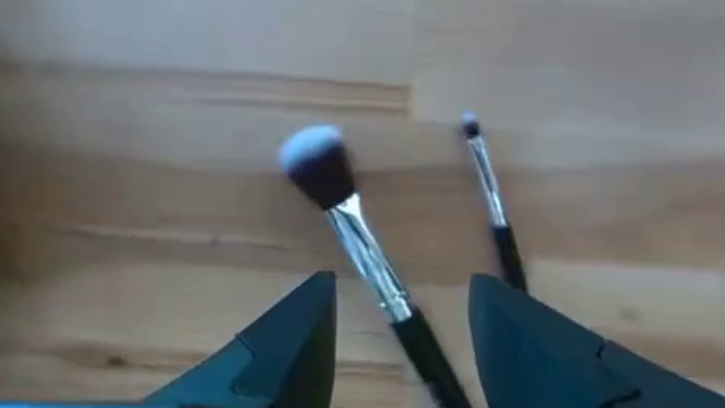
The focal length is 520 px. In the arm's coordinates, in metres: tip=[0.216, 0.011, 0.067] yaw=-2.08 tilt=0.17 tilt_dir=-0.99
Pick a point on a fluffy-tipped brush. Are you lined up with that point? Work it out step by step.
Fluffy-tipped brush: pixel (360, 255)
Spot straight below the gripper: (378, 226)
Offset right in the picture: about -0.006 m
Offset up in the picture: about -0.010 m
Picture right, in the arm's axes = (cos(yaw), sin(yaw)) = (cos(-2.08), sin(-2.08)) = (-0.487, -0.873)
Picture up, in the arm's axes = (-sin(yaw), cos(yaw)) = (0.873, -0.487)
Move = offset right * picture right + offset up * picture up = -0.006 * (-0.487, -0.873) + (-0.010) * (0.873, -0.487) = (-0.006, 0.010) m
New position = tip + move = (0.216, 0.011) + (-0.006, 0.010) = (0.210, 0.021) m
Distance to move = sqrt((-0.006)^2 + 0.010^2) = 0.012 m
Lined up (within 0.02 m)? 0.012 < 0.02, so yes
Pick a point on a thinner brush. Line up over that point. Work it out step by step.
Thinner brush: pixel (497, 217)
Spot straight below the gripper: (378, 226)
Offset right in the picture: about 0.041 m
Offset up in the picture: about 0.003 m
Picture right, in the arm's axes = (cos(yaw), sin(yaw)) = (cos(-2.08), sin(-2.08)) = (-0.487, -0.873)
Picture up, in the arm's axes = (-sin(yaw), cos(yaw)) = (0.873, -0.487)
Move = offset right * picture right + offset up * picture up = 0.041 * (-0.487, -0.873) + 0.003 * (0.873, -0.487) = (-0.017, -0.037) m
New position = tip + move = (0.216, 0.011) + (-0.017, -0.037) = (0.199, -0.026) m
Distance to move = sqrt((-0.017)^2 + (-0.037)^2) = 0.041 m
Lined up before the move (within 0.02 m)? 0.041 >= 0.02, so no
